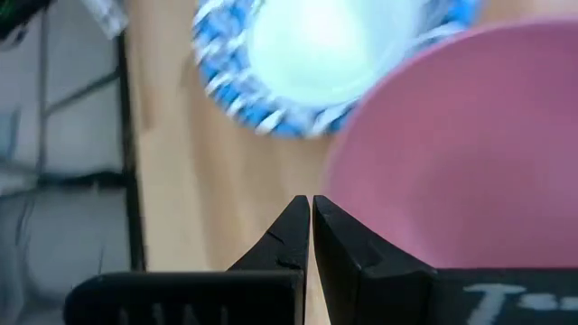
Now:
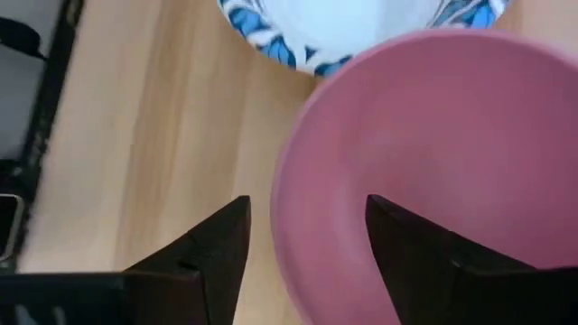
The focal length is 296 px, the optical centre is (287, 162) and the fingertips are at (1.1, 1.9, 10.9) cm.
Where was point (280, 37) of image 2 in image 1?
[287, 113]
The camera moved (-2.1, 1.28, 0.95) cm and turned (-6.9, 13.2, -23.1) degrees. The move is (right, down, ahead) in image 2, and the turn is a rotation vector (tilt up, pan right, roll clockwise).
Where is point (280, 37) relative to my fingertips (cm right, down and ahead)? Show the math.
Same point in image 1: (287, 113)
Lens distortion: small
With the camera's turn undone = (287, 113) rotated by (6.9, -13.2, 23.1) degrees = (246, 65)
Shift in x = 246 - 280 = -34 px
Pixels from centre = 246 - 287 = -41 px
Depth = (focal length * move right - pixels from centre * move ahead) / shift = (296 * (-2.1) - (-41) * 0.95) / (-34) = (-621.6 - (-38.95)) / (-34) = -582.65 / (-34) = 17.1 cm
Right of the camera = (x - centre x) * depth / focal length = (280 - 287) * 17.1 / 296 = -0.4 cm
Down from the camera = (y - centre y) * depth / focal length = (37 - 162) * 17.1 / 296 = -7.2 cm
Offset = (right, down, depth) - fingertips = (-0.4, -7.2, 17.1) - (1.1, 1.9, 10.9) = (-1.5, -9.1, 6.2) cm
Between the fingers? no
